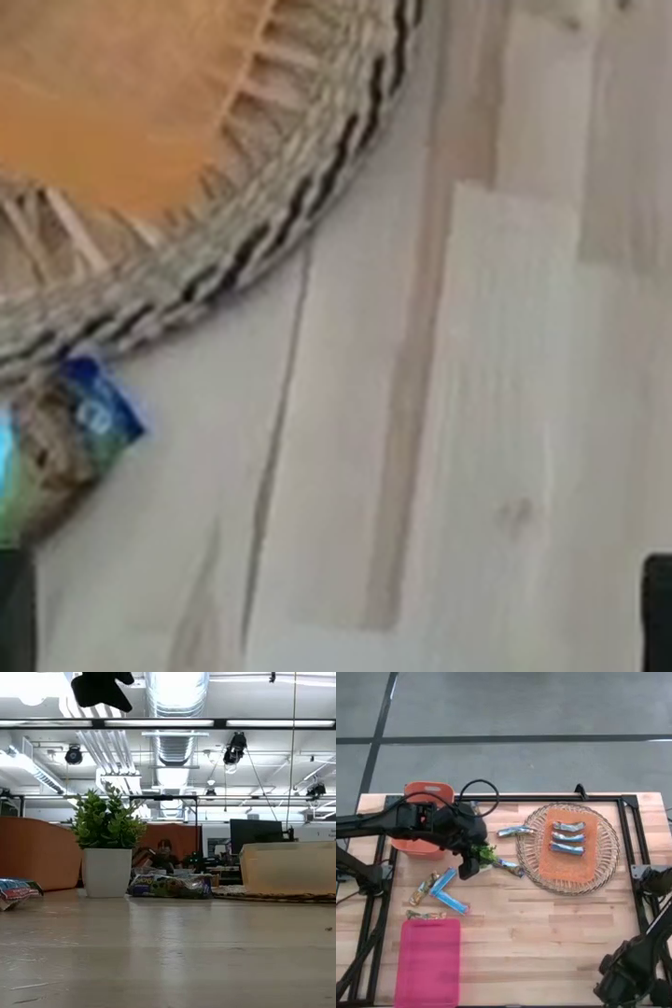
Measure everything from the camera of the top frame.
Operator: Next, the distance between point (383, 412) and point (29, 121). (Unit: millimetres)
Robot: The distance separating point (383, 412) and point (29, 121) is roughly 139 mm.
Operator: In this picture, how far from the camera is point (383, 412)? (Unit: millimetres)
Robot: The depth of point (383, 412) is 406 mm.
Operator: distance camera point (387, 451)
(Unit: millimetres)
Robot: The estimated depth of point (387, 451) from the camera is 401 mm.
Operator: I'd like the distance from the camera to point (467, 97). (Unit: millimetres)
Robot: Relative to the camera, point (467, 97) sits at a depth of 455 mm.
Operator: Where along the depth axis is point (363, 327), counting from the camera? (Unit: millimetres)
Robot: The scene depth at point (363, 327) is 415 mm.
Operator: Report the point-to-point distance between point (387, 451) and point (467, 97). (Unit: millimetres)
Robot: Measured in 3D, the distance from point (387, 451) to point (467, 97) is 133 mm.
